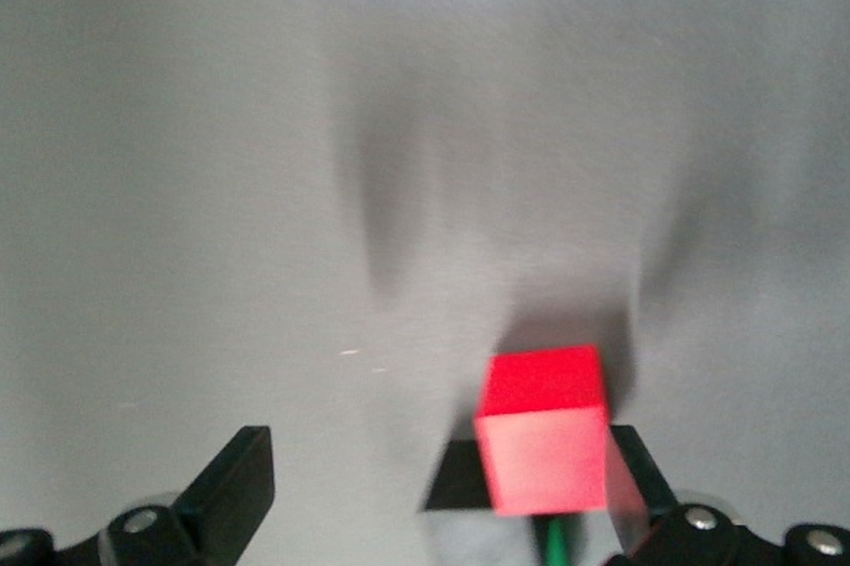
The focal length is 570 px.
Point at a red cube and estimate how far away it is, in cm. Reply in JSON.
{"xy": [540, 423], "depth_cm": 15.6}
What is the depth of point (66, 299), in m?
0.220
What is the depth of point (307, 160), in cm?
18.3
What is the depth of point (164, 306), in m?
0.212
